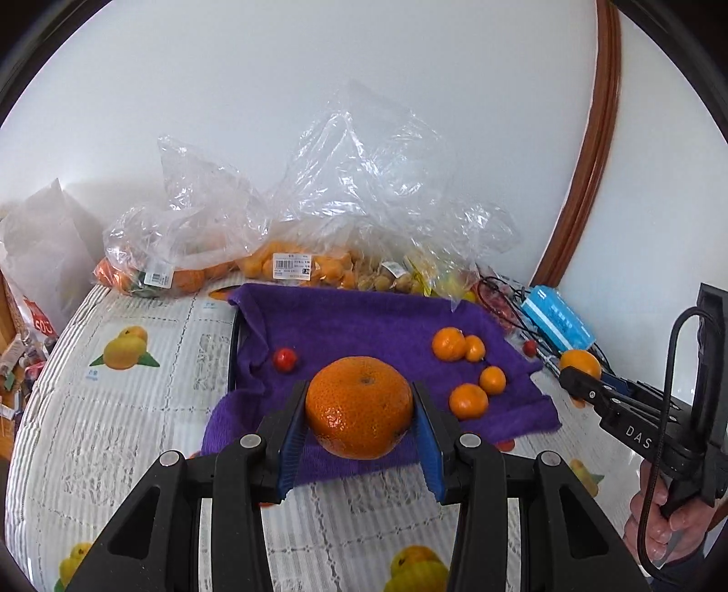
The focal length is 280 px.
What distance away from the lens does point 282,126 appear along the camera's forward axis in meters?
0.352

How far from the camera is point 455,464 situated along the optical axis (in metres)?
0.069

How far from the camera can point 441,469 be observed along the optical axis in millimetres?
68

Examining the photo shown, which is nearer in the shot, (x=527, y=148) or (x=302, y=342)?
(x=302, y=342)

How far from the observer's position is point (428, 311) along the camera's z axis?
1.283 ft

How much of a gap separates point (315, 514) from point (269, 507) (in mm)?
33

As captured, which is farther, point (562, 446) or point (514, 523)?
point (562, 446)

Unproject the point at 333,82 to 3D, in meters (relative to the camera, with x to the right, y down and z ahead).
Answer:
(-0.041, -0.363, 0.321)

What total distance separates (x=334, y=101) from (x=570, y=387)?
1.121 ft

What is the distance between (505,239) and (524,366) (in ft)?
0.528

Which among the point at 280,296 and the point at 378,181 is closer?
the point at 378,181

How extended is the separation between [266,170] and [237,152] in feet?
0.196

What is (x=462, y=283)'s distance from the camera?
0.337 m

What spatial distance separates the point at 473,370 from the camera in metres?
0.332

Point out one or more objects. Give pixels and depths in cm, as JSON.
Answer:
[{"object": "small red fruit", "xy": [285, 359], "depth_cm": 24.9}, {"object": "large bumpy mandarin", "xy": [358, 406], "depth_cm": 9.3}, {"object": "tablecloth", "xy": [137, 410], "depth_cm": 17.6}, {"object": "blue tissue pack", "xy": [558, 321], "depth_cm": 41.0}, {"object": "orange", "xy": [580, 363], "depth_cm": 16.8}, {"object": "purple towel", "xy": [364, 328], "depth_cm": 34.7}]

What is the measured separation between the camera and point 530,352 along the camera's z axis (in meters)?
0.397

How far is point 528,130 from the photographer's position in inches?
16.48

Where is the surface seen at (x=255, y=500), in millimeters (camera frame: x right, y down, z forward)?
(-27, 47, 57)
